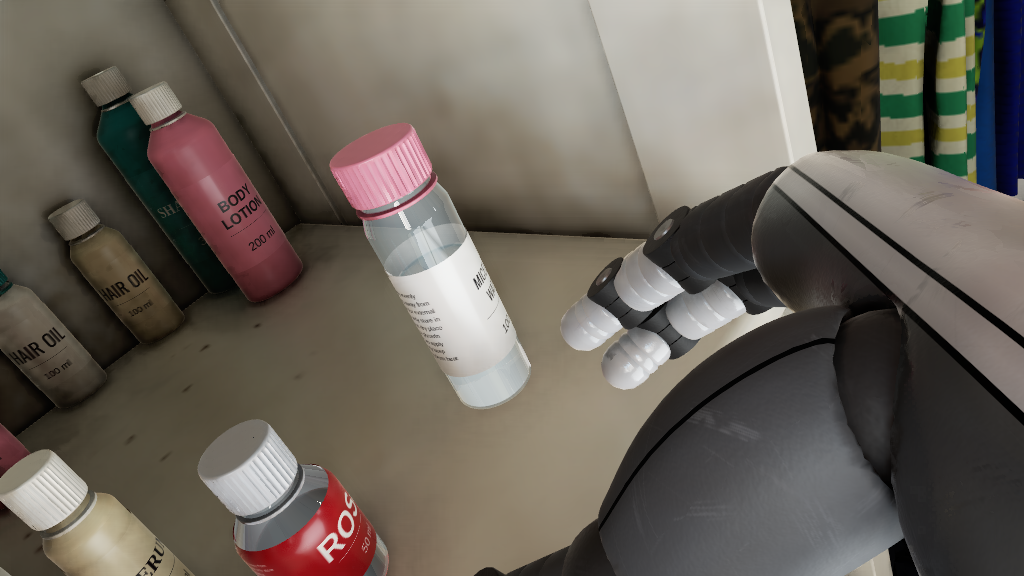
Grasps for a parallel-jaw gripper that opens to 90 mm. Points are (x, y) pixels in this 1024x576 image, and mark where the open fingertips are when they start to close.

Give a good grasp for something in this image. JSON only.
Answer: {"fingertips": [[395, 351], [525, 285]]}

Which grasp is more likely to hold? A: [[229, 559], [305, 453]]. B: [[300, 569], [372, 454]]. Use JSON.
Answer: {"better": "A", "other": "slips"}

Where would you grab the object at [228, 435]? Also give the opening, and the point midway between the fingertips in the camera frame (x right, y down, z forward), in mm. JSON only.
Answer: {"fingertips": [[220, 553], [334, 456]], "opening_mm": 51, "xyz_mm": [-86, 80, 262]}

